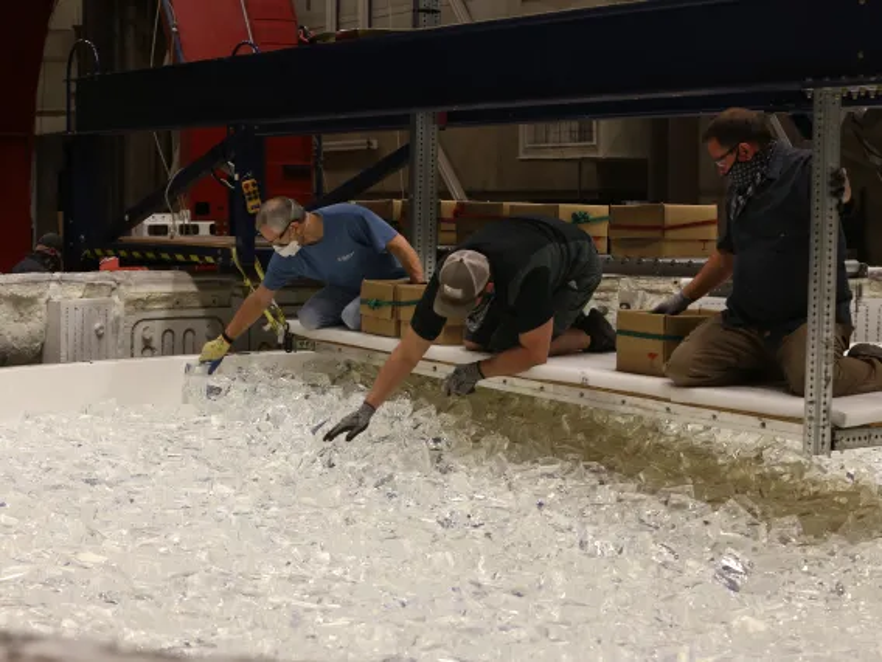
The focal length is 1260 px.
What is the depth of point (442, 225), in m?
8.125
